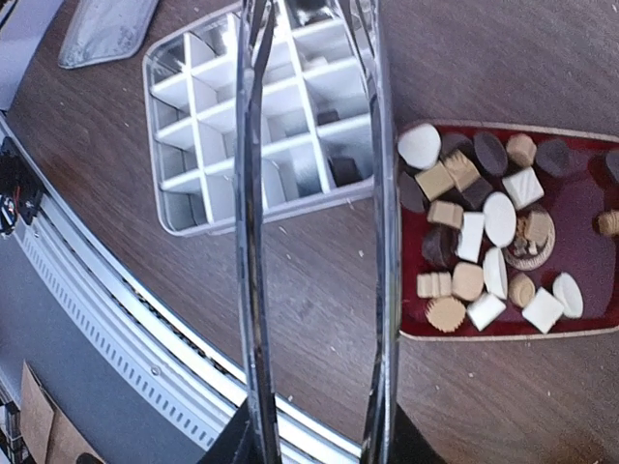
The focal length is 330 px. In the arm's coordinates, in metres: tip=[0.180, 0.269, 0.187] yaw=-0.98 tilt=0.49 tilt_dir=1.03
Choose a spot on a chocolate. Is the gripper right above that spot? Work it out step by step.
Chocolate: at (490, 154)
Spot straight below the gripper: (366, 300)
Gap right in the image ≈ 0.102 m
Gap up in the image ≈ 0.113 m
Image right, in the arm's axes = (cos(yaw), sin(yaw)) = (cos(-0.98), sin(-0.98)) = (0.557, -0.830)
Image up, in the arm's axes = (-sin(yaw), cos(yaw)) = (0.830, 0.557)
Move = gap right × image right + gap up × image up = 0.102 × (0.557, -0.830) + 0.113 × (0.830, 0.557) = (0.151, -0.022) m
Target = tip + move = (0.180, 0.269) + (0.151, -0.022) = (0.331, 0.247) m
Length of the move = √(0.151² + (-0.022)²) = 0.153 m
Lined up (within 0.02 m)? 0.153 ≥ 0.02, so no
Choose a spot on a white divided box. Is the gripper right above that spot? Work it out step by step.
White divided box: at (316, 132)
Spot straight below the gripper: (366, 300)
Gap right in the image ≈ -0.027 m
Gap up in the image ≈ 0.125 m
Image right, in the arm's axes = (cos(yaw), sin(yaw)) = (cos(-0.98), sin(-0.98)) = (0.557, -0.830)
Image up, in the arm's axes = (-sin(yaw), cos(yaw)) = (0.830, 0.557)
Move = gap right × image right + gap up × image up = -0.027 × (0.557, -0.830) + 0.125 × (0.830, 0.557) = (0.089, 0.092) m
Target = tip + move = (0.180, 0.269) + (0.089, 0.092) = (0.269, 0.361) m
Length of the move = √(0.089² + 0.092²) = 0.128 m
Lined up (within 0.02 m)? 0.128 ≥ 0.02, so no
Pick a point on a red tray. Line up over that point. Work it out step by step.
Red tray: at (574, 198)
Spot straight below the gripper: (366, 300)
Gap right in the image ≈ 0.189 m
Gap up in the image ≈ 0.080 m
Image right, in the arm's axes = (cos(yaw), sin(yaw)) = (cos(-0.98), sin(-0.98)) = (0.557, -0.830)
Image up, in the arm's axes = (-sin(yaw), cos(yaw)) = (0.830, 0.557)
Move = gap right × image right + gap up × image up = 0.189 × (0.557, -0.830) + 0.080 × (0.830, 0.557) = (0.172, -0.112) m
Target = tip + move = (0.180, 0.269) + (0.172, -0.112) = (0.352, 0.157) m
Length of the move = √(0.172² + (-0.112)²) = 0.205 m
Already lined up (within 0.02 m)? 0.205 ≥ 0.02, so no
